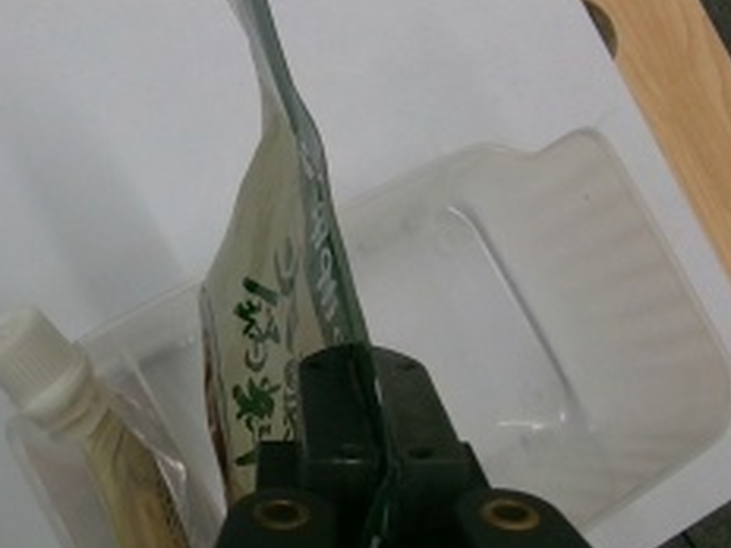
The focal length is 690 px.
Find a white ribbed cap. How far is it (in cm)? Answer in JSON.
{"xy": [26, 357], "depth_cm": 14.2}
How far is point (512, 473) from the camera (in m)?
0.324
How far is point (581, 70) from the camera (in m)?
0.357
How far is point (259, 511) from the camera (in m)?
0.075
